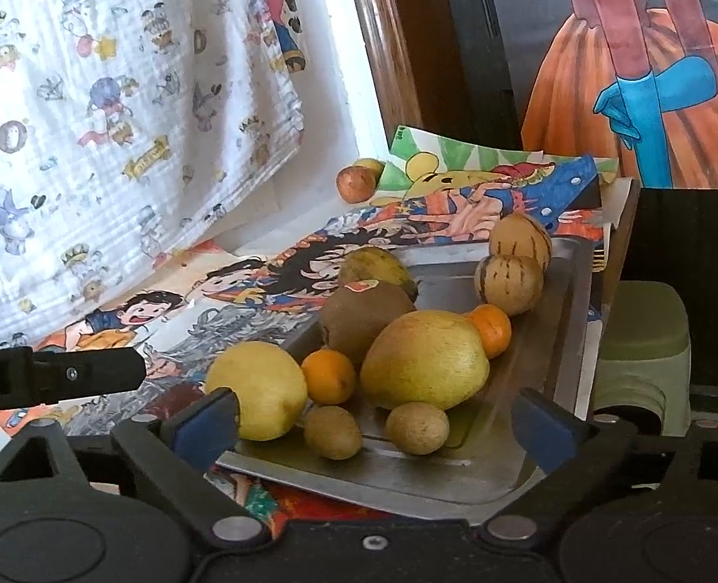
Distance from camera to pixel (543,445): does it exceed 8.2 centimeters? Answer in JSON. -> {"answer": true}
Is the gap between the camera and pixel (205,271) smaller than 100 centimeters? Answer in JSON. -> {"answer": true}
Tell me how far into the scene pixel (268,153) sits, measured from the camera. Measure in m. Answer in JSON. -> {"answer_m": 0.650}
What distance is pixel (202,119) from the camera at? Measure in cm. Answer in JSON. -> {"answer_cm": 57.1}
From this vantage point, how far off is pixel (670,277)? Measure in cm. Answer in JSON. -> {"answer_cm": 81.0}
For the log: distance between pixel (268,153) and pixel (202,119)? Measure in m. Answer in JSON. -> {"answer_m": 0.116}
